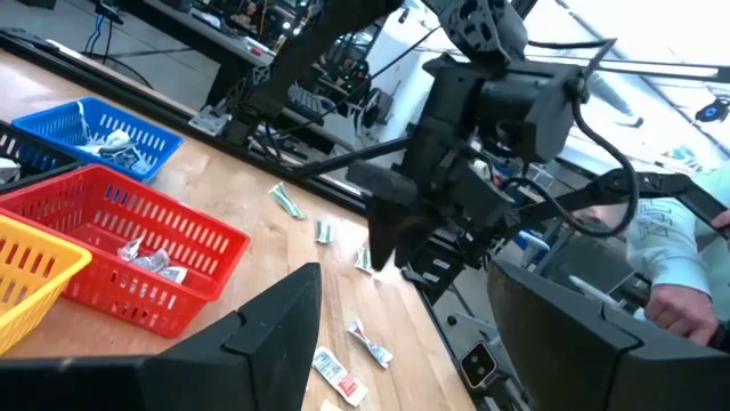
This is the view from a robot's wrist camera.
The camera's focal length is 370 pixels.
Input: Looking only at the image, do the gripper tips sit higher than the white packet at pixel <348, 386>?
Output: Yes.
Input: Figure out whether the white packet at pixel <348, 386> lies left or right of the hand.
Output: Hmm, left.
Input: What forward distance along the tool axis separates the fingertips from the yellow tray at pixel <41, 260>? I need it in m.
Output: Approx. 0.109 m.
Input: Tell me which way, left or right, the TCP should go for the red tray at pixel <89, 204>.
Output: From what I can see, left.
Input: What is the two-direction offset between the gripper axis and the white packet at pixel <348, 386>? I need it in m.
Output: The gripper should go 0.028 m to the left and 0.211 m down.
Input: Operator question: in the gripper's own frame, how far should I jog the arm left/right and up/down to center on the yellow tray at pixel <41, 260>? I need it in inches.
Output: To line the gripper up with the yellow tray at pixel <41, 260> in its own frame, it should move 8.5 in to the left and 2.1 in down.
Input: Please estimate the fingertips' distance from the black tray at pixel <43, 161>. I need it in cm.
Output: 36.4 cm.
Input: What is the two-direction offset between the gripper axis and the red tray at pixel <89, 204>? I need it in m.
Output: Aligning the claw with the red tray at pixel <89, 204> in the end effector's frame takes 0.263 m to the left and 0.053 m down.
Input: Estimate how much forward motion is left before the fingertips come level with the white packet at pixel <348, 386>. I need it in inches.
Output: Roughly 6.5 in ahead of the tips.
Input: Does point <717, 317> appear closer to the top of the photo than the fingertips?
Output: No.
